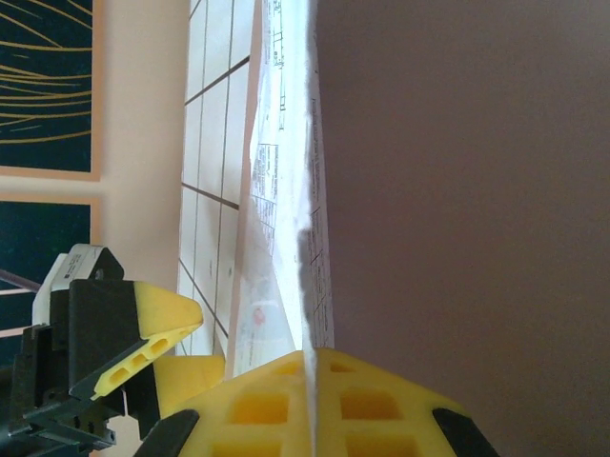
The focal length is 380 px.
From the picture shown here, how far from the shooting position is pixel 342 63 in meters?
0.144

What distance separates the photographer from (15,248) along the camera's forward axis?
0.472 m

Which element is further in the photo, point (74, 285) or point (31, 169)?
point (31, 169)

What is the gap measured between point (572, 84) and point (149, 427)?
304 mm

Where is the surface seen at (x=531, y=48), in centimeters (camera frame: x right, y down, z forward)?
(4.7, -3.9, 7.8)

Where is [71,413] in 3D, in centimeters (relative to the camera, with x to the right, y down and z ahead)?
(-11.2, 8.8, 18.0)

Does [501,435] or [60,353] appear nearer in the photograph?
[501,435]

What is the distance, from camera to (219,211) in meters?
0.314

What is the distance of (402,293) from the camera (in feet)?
0.370

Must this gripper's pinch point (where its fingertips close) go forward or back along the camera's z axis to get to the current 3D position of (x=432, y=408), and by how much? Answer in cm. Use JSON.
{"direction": "back", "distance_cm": 3.1}

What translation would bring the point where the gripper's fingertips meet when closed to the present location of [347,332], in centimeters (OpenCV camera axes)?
(1.4, 0.2, 4.4)

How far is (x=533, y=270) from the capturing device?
77 millimetres

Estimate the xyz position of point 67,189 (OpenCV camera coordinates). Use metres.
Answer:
(-0.308, -0.055, 0.484)

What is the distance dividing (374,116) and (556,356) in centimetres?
8.7

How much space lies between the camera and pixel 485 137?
0.288 ft

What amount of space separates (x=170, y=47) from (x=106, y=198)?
0.220m

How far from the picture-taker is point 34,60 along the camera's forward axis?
44.9 cm

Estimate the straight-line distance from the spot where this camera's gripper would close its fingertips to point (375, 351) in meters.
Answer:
0.037

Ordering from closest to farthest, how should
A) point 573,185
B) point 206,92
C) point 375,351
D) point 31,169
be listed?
point 573,185
point 375,351
point 206,92
point 31,169

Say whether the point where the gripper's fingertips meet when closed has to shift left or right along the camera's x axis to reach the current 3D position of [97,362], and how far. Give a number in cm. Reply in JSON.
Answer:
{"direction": "left", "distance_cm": 9.9}

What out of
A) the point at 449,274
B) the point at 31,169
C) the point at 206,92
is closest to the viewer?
the point at 449,274

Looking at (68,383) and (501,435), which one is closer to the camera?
(501,435)

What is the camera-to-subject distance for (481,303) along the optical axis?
0.088 meters

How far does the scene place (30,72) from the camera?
450mm

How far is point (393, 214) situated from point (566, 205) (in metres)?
0.051

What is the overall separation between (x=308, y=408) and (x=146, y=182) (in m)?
0.512

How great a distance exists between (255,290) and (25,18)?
0.464 m
